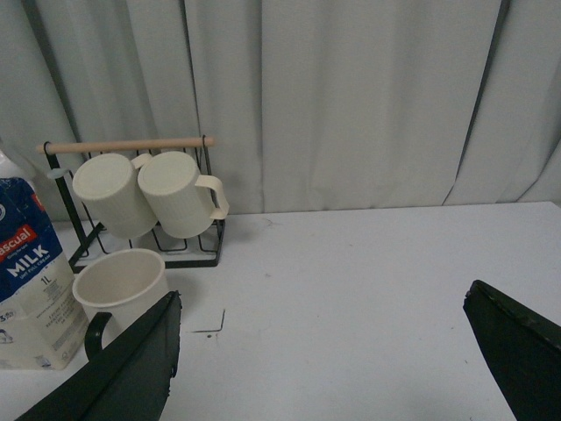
Query: The spot at pixel (143, 24) from the spot at pixel (315, 39), distance?
1: 9.2 centimetres
2: 14.4 centimetres
3: 5.9 centimetres
4: 22.3 centimetres
Result: 4
Query: What's the camera's distance to the spot at pixel (143, 24)?
1: 44.3 centimetres
2: 72.7 centimetres
Result: 1
Query: Who is nearer to the camera, the spot at pixel (484, 296) or the spot at pixel (315, 39)?
1: the spot at pixel (315, 39)
2: the spot at pixel (484, 296)
Result: 2
Query: I'd like the distance from the camera to the spot at pixel (507, 341).
1: 35.8 centimetres
2: 74.7 centimetres
3: 17.2 centimetres
4: 8.3 centimetres
Result: 4
Query: So how far away from us is the spot at pixel (514, 367) in this picture?
1: 8.2 centimetres
2: 5.0 centimetres
Result: 1
